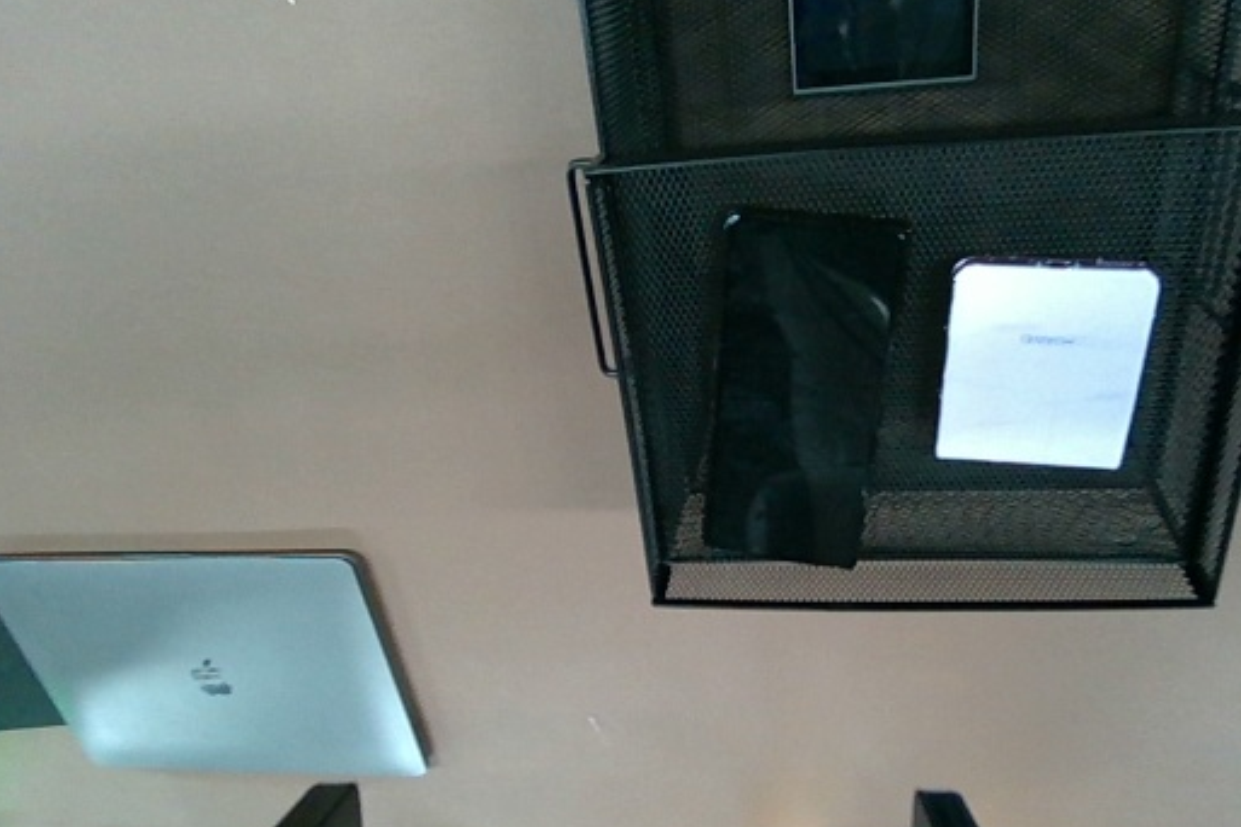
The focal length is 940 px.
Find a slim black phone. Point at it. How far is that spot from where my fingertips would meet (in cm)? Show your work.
Where the fingertips would meet: pixel (645, 813), depth ≈ 16.4 cm
Slim black phone: pixel (811, 281), depth ≈ 36.5 cm
Ahead = object depth − fingertip depth = 36.5 − 16.4 = 20.1 cm
Right of the fingertips ≈ 5.1 cm
Down from the fingertips ≈ -13.4 cm
Distance = √(ahead² + right² + down²) = √(20.1² + 5.1² + (-13.4)²) = 24.7 cm
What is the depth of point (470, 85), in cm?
47.4
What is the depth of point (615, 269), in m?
0.37
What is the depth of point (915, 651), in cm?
62.1
